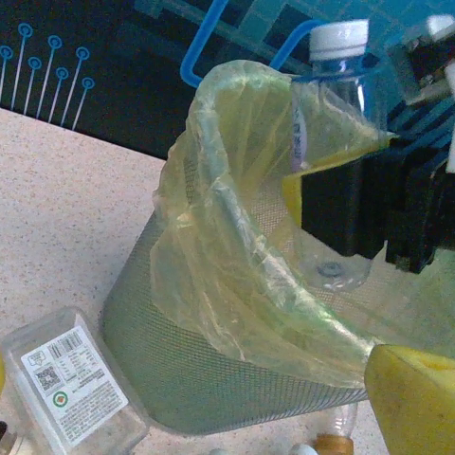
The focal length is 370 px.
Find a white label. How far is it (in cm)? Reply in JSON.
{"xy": [81, 395], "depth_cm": 31.6}
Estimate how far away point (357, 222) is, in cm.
21.6
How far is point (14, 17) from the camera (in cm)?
45.1
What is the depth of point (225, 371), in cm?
24.6
